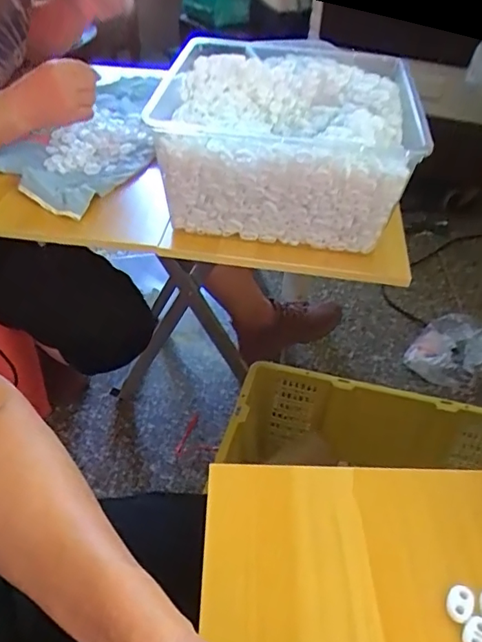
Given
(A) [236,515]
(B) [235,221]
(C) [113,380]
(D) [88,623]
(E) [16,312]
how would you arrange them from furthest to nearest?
1. (C) [113,380]
2. (E) [16,312]
3. (B) [235,221]
4. (A) [236,515]
5. (D) [88,623]

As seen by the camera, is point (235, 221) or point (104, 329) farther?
point (104, 329)

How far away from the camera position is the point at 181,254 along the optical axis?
61.3cm

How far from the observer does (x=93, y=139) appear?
0.753 m

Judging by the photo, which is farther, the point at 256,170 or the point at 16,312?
the point at 16,312

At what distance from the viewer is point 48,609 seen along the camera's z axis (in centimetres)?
30.7

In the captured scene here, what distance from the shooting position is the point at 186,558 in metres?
0.460

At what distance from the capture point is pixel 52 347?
80.7 centimetres

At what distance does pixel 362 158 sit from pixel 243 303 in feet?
1.934

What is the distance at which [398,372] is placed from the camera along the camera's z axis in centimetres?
116.4

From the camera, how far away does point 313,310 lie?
41.54 inches

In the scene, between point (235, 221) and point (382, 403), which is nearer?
point (235, 221)

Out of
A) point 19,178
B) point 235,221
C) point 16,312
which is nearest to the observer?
point 235,221

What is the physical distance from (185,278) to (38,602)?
0.568 metres

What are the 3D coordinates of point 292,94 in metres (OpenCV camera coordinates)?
(0.069, -0.302, 0.679)

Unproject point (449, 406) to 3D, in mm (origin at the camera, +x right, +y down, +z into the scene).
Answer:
(330, 135, 805)

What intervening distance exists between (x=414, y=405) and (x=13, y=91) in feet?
2.494

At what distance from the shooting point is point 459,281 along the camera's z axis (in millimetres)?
1392

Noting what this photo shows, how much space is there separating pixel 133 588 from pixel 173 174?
41.6 cm

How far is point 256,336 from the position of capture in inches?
45.35

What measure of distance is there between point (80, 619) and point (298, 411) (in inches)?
24.60

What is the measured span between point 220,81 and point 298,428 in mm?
575

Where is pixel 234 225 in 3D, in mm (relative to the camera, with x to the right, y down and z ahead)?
(-8, -112, 598)
